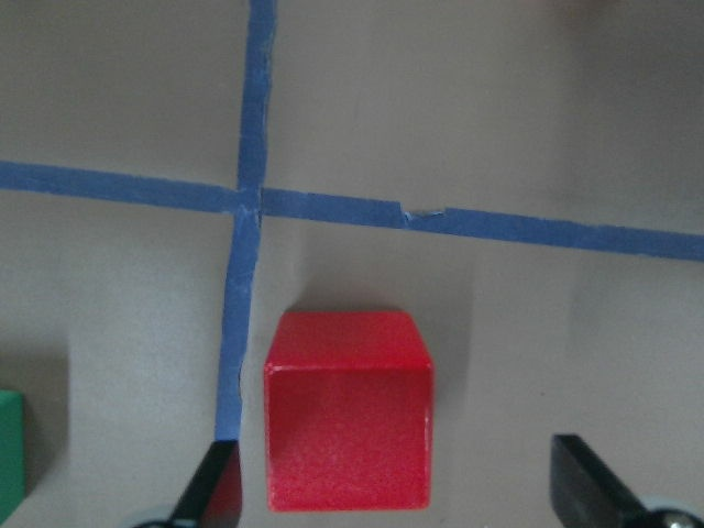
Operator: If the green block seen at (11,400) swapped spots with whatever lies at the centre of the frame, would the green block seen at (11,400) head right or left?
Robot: right
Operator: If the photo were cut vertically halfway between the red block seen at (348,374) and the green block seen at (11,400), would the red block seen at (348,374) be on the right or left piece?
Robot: right
